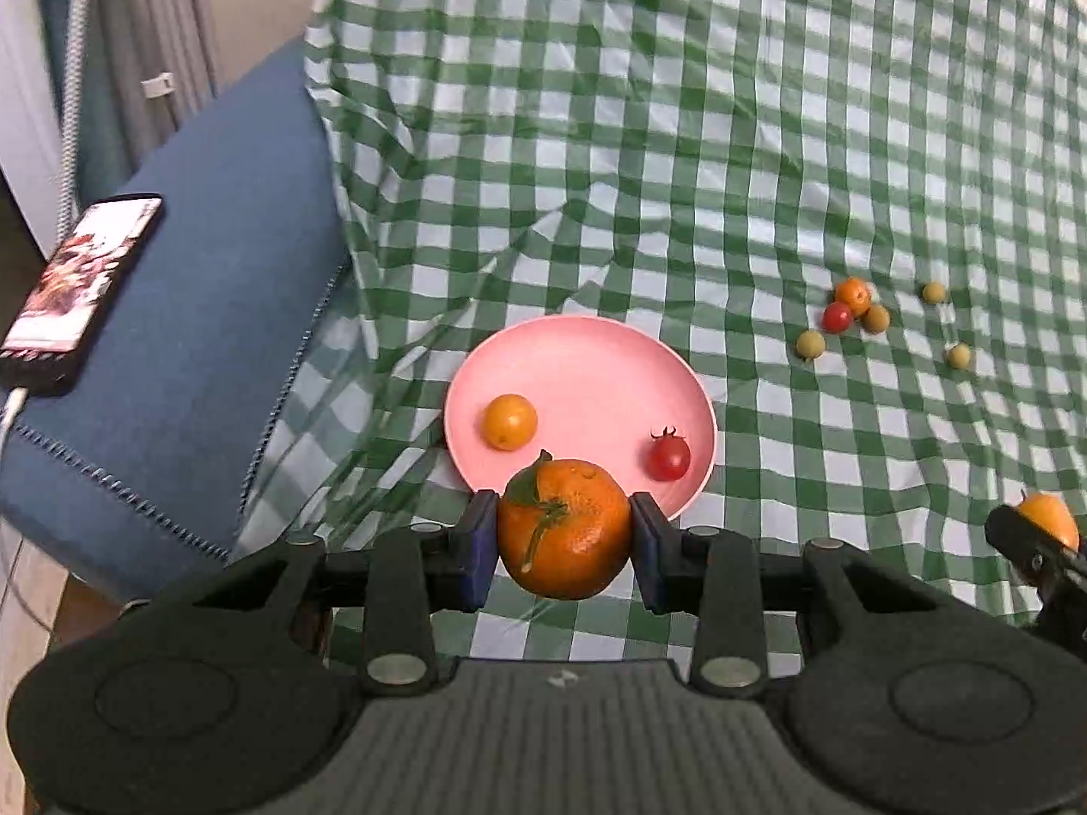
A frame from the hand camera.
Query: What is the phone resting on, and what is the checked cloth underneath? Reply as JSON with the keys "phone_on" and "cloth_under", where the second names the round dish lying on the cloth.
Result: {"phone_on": "blue padded surface", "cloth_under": "pink plate"}
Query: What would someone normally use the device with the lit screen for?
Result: Making calls and viewing apps or media
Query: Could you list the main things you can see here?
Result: There is an orange fruit with a leaf held in a gripper, a pink plate, several small red, orange and yellowish round fruits, a green-and-white checked cloth, a blue padded surface and a phone with a cable.
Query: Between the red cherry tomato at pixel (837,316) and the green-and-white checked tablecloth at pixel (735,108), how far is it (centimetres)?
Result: 26.3 cm.
